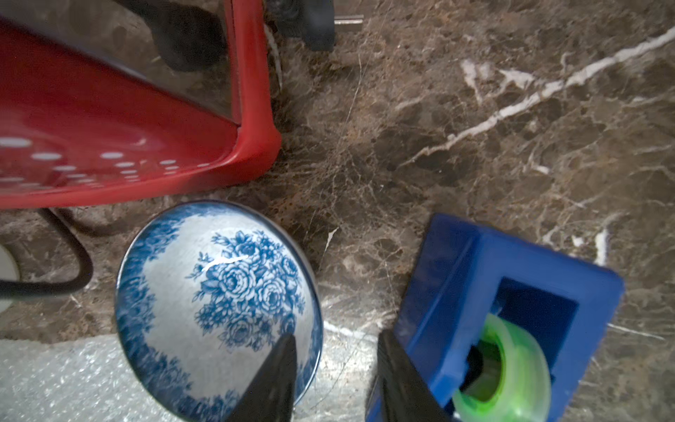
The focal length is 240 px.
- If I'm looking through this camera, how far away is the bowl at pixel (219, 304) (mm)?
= 149
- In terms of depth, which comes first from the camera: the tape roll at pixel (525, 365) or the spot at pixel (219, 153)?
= tape roll at pixel (525, 365)
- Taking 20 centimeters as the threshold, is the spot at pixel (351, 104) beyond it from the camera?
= no
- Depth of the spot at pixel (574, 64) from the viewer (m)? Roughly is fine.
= 0.14
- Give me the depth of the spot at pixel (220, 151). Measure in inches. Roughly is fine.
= 5
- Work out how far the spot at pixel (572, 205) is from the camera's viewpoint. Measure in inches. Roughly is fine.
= 6
